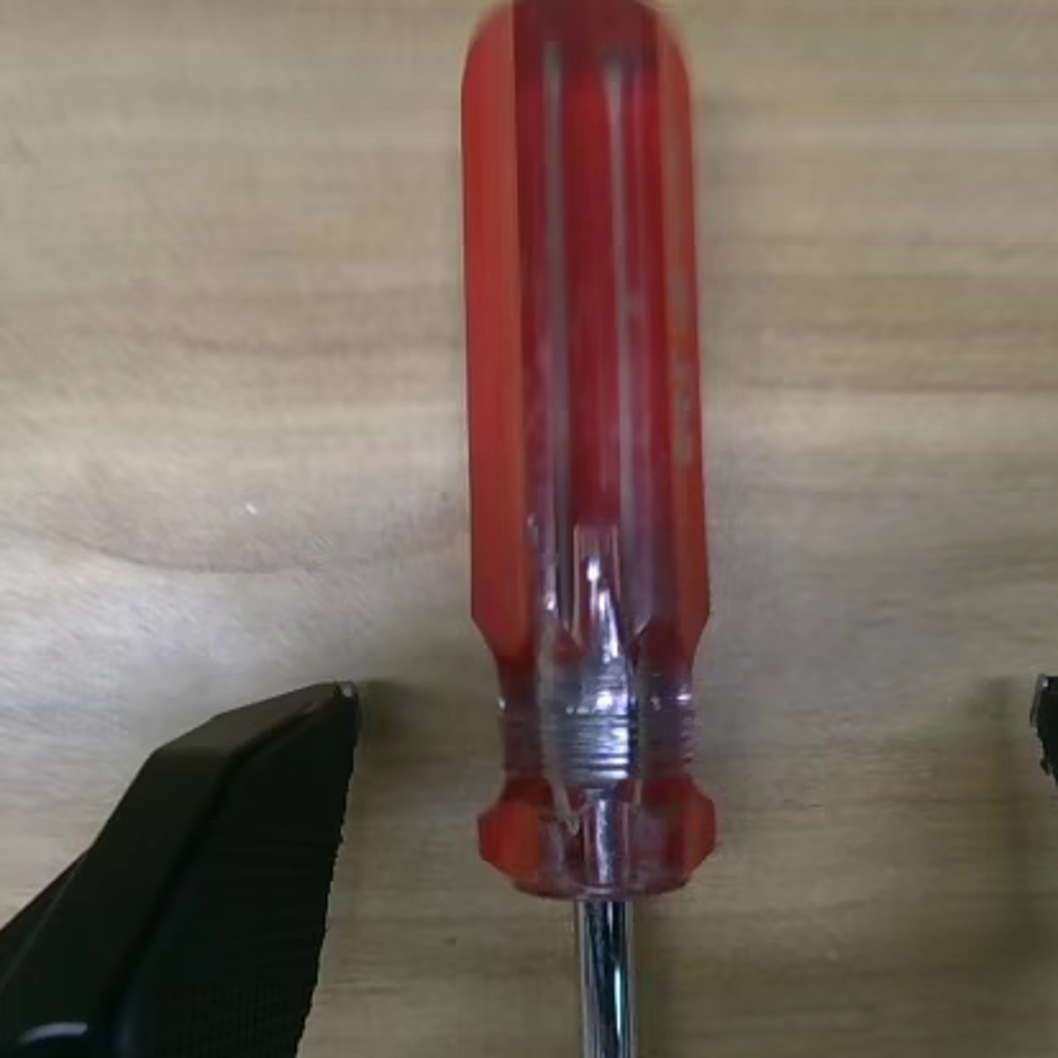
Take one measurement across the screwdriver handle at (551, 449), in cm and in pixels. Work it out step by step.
Real span ≈ 2.1 cm
Opposite edges: (469, 451), (697, 446)
Apparent span = sqrt((697 - 469)^2 + (451 - 446)^2) = 228 px
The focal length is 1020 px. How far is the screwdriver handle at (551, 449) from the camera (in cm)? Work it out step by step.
Distance from the camera = focal length * real span / apparent span = 1020 * 2.1 / 228 = 9.4 cm
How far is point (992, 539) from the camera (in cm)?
11.1
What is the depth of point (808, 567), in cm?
11.0
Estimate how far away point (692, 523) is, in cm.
9.5
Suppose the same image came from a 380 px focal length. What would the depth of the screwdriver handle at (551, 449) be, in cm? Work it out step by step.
Distance from the camera = focal length * real span / apparent span = 380 * 2.1 / 228 = 3.5 cm
